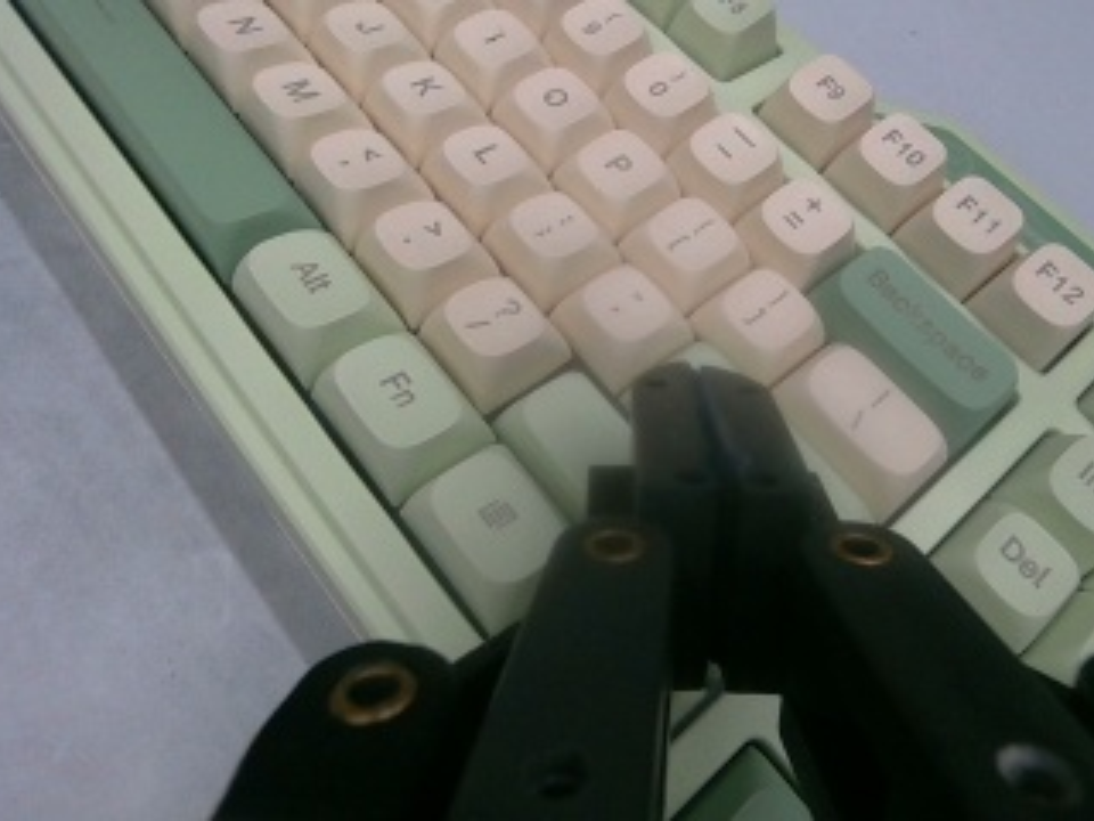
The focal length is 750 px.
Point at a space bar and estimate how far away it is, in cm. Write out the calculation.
Location: (227, 196)
Opposite edges: (124, 149), (207, 82)
Span in pixels = √((207 − 124)² + (149 − 82)²) = 107 px
Real span ≈ 1.8 cm
Distance = focal length × real span / span in pixels = 750 × 1.8 / 107 = 12.6 cm
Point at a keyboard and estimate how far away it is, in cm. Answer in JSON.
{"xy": [439, 206], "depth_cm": 12.2}
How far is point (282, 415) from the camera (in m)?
0.107
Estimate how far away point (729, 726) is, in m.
0.098
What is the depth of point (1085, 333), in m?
0.138
